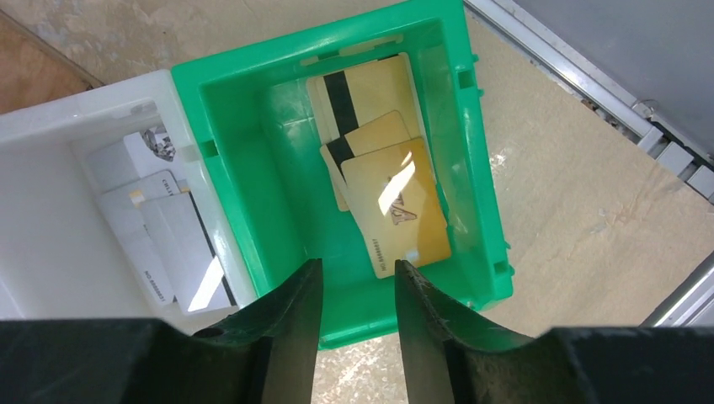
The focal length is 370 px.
Depth-wise, the green bin at (210,127) or the white divided tray at (51,168): which comes first?
Answer:
green bin
How far back from the lens is point (380,151)? [centimeters] Just the number.
Answer:
22.8
From the camera, how far is point (666,54)? [centimeters] Just the number.
Answer:
21.9
What's the distance from my viewpoint to point (217,161)? [centimeters] Just the number.
Answer:
15.5
Camera distance of point (427,162)? [centimeters] Just the number.
Answer:
23.1
